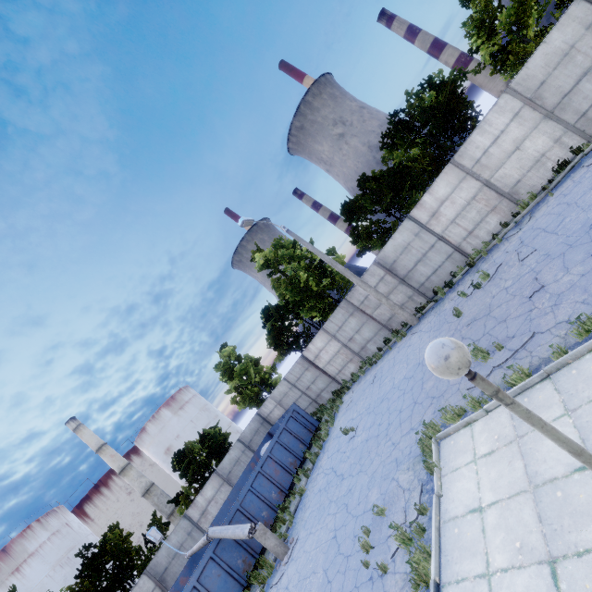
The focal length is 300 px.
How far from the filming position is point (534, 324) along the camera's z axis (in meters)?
7.24

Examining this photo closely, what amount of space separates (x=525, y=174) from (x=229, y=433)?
27100mm

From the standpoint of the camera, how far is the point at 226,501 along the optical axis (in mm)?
17516

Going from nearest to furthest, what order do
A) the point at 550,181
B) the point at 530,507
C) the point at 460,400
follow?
the point at 530,507 < the point at 460,400 < the point at 550,181

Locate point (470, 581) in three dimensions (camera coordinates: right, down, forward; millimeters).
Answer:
(2711, 4436, 4602)

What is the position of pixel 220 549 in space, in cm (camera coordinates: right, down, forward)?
(-318, 1070, 1248)

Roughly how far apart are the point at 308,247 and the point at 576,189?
424 inches

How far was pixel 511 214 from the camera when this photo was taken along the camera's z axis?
13062 millimetres

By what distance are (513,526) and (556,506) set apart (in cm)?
74

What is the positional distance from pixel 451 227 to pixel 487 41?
33.6 feet

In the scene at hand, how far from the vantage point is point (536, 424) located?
2.17 m

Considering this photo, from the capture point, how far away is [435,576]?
16.5 feet

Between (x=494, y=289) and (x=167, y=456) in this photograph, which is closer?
(x=494, y=289)

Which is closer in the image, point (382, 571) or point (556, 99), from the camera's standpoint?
point (382, 571)

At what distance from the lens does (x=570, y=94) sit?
35.7ft

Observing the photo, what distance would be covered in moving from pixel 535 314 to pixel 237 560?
47.7ft

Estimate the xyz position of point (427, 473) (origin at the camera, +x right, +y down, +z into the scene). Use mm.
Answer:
(3044, 4091, 6836)

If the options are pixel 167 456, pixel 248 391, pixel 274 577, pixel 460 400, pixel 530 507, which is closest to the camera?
pixel 530 507

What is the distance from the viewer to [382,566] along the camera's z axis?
625cm

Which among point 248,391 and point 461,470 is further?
point 248,391

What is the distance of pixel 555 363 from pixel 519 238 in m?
7.41

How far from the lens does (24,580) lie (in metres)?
32.1

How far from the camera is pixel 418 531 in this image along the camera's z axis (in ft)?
19.7
